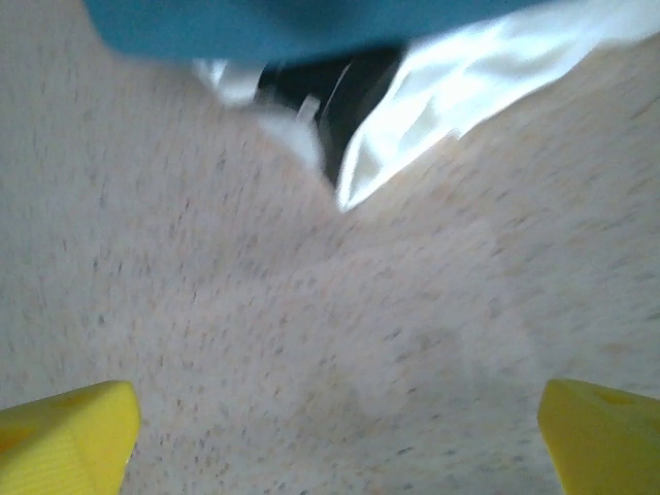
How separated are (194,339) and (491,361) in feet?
0.44

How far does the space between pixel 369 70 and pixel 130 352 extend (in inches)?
6.68

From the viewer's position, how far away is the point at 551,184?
174 mm

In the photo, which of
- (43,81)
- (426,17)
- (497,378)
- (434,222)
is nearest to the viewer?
(426,17)

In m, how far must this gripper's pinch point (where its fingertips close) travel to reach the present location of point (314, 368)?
0.09

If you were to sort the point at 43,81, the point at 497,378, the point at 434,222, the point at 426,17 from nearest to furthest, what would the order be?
the point at 426,17 → the point at 497,378 → the point at 434,222 → the point at 43,81

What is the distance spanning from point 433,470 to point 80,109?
276mm

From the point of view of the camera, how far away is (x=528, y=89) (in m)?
0.17

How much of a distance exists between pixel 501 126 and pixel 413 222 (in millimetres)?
61

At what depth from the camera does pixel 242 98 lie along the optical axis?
0.630 ft

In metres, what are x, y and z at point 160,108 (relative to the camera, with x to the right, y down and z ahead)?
(-0.099, -0.083, 0.233)

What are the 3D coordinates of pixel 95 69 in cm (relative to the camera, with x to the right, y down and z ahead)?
(-15.0, -11.5, 25.3)

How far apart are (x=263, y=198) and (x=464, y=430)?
0.14m

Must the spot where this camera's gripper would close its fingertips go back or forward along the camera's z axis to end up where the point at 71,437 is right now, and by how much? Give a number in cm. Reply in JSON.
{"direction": "back", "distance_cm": 2.0}

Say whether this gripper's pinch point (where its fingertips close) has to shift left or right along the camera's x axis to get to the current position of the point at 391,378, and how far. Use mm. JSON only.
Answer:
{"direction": "right", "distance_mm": 24}

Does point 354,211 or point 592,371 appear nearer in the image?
point 592,371

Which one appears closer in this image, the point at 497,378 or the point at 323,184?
the point at 497,378

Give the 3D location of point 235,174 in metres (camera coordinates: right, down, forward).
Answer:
(-0.050, -0.040, 0.210)

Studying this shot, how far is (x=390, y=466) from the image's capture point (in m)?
0.16

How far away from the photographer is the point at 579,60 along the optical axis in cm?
17.3

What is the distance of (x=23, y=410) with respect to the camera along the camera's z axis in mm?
77

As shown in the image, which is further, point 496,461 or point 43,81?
point 43,81

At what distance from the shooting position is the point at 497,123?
186 mm

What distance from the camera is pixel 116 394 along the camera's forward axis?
0.285ft

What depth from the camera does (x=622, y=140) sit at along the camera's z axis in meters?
0.17

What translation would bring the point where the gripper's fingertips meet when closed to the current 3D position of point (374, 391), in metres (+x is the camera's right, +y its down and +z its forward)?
(0.017, 0.024, 0.075)
